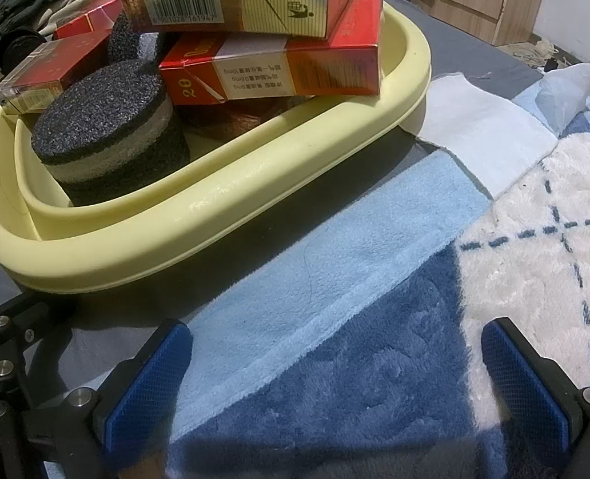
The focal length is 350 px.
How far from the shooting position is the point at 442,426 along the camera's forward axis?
8.5cm

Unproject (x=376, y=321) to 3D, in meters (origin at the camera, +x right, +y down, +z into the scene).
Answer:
(0.025, 0.026, 0.107)

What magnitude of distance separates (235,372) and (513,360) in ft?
0.266

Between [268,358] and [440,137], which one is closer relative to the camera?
[268,358]

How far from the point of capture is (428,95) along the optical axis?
0.163 m

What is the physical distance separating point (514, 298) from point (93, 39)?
0.245 meters

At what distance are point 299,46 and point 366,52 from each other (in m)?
0.024

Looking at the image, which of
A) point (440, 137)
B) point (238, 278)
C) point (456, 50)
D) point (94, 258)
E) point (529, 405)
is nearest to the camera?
point (529, 405)

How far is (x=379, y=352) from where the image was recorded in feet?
0.332

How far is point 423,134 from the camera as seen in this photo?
0.149 meters

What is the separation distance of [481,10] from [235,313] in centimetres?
171.4

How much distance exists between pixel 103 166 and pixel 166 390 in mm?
85

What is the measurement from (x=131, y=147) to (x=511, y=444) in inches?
6.44

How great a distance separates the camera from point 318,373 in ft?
0.328

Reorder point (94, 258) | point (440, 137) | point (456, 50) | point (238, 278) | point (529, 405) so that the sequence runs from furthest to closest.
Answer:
point (456, 50) > point (440, 137) > point (238, 278) > point (94, 258) > point (529, 405)

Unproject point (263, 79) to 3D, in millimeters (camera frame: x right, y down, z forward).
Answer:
(-13, -60, 123)

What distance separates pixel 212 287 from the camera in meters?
0.122

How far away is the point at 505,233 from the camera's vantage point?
11.6 centimetres

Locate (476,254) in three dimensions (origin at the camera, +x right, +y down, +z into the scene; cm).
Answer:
(6.4, 0.6, 11.4)

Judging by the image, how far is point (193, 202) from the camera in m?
0.102

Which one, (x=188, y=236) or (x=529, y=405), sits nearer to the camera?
(x=529, y=405)

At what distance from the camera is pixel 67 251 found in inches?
3.82

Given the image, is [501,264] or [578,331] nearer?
[578,331]
